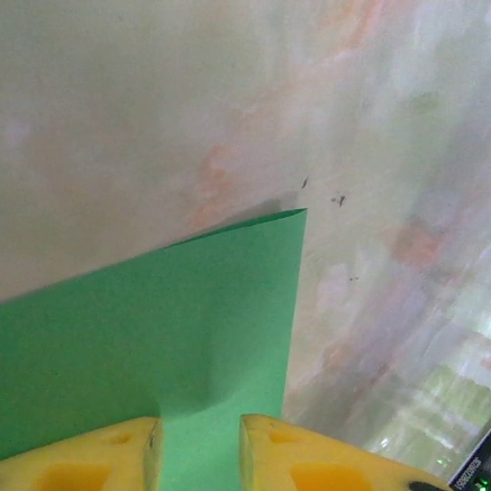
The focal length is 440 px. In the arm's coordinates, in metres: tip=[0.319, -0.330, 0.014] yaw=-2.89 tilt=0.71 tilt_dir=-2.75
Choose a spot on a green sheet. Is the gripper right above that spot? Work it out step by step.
Green sheet: pixel (175, 332)
Where the gripper would land: (191, 402)
Offset right in the picture ≈ -0.004 m
Offset up in the picture ≈ 0.020 m
Picture right, in the arm's axes = (cos(yaw), sin(yaw)) = (cos(-2.89), sin(-2.89)) = (-0.969, -0.249)
Picture up, in the arm's axes = (-sin(yaw), cos(yaw)) = (0.249, -0.969)
Move = offset right × picture right + offset up × picture up = -0.004 × (-0.969, -0.249) + 0.020 × (0.249, -0.969) = (0.009, -0.018) m
New position = tip + move = (0.319, -0.330) + (0.009, -0.018) = (0.328, -0.348) m
Distance to move = √(0.009² + (-0.018)²) = 0.02012 m
Lined up (within 0.02 m)? 0.02012 ≥ 0.02, so no
